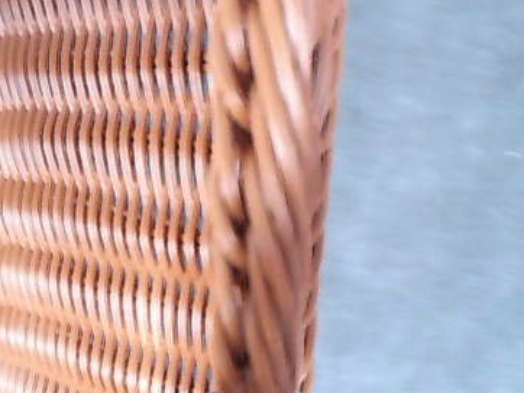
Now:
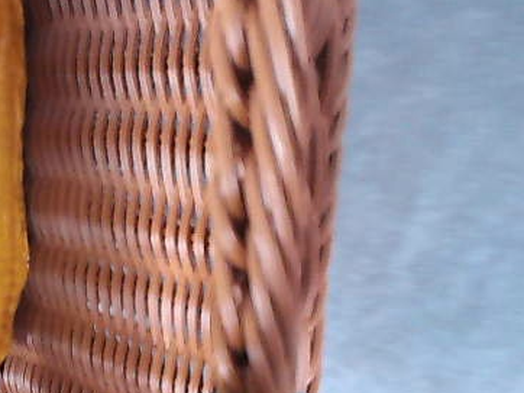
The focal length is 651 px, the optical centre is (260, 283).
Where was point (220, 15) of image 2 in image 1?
moved
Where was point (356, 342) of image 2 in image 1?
out of view
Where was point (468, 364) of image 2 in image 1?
out of view
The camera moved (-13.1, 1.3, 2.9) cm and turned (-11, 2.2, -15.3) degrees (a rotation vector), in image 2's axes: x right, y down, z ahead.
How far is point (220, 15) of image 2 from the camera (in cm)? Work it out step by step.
In image 1: it moved, so can't triangulate
Depth by eye: about 10.1 cm
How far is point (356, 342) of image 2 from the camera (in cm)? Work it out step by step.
In image 1: out of view, so can't triangulate
Depth by eye: about 29.2 cm
